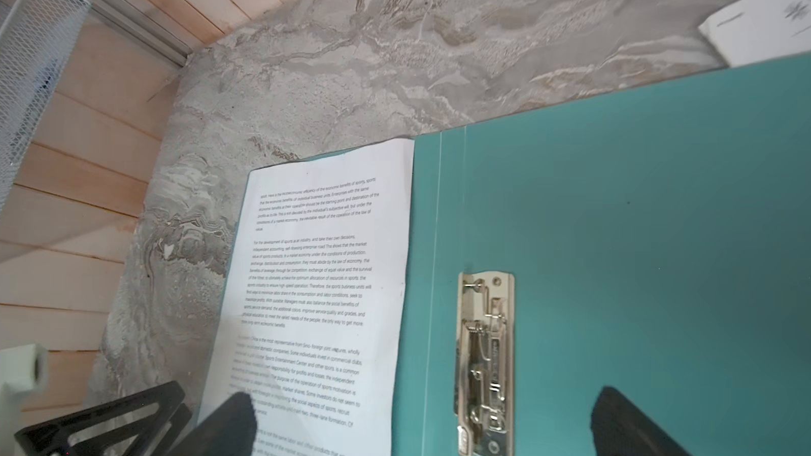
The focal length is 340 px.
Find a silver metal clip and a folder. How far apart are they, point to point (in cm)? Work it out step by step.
Silver metal clip: pixel (485, 301), depth ≈ 21.4 cm
Folder: pixel (691, 222), depth ≈ 17.7 cm
Difference in the image plane ≈ 11.1 cm
Depth difference = 21.4 − 17.7 = 3.7 cm
Straight-line distance = √(difference in the image plane² + depth difference²) = √(11.1² + 3.7²) = 11.7 cm
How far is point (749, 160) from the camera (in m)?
0.17
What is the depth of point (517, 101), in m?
0.25
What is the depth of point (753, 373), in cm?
15.2
